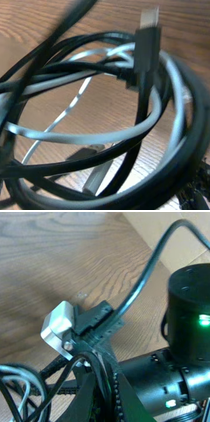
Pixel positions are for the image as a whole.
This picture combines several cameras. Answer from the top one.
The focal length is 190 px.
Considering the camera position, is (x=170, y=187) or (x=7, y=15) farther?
(x=7, y=15)

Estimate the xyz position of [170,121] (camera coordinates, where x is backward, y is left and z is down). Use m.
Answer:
(-0.205, -0.067, 0.017)

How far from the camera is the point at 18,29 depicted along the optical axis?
0.40m

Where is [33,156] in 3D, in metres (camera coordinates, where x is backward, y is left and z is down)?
(-0.289, 0.113, 0.082)

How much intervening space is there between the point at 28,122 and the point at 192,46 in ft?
0.85

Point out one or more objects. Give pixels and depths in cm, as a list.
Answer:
- coil (90, 117): 25.4 cm

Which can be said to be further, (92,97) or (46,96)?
(46,96)

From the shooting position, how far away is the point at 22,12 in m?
0.41

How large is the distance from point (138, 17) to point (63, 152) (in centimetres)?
20.8

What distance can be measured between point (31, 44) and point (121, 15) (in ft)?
0.63

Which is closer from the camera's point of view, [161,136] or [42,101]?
[161,136]

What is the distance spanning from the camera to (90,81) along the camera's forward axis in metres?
0.27

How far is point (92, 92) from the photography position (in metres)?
0.26

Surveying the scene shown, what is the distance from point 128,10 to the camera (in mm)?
264

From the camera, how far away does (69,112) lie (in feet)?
0.89

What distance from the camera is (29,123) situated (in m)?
0.31

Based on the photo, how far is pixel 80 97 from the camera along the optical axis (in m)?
0.27

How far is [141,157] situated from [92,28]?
199mm
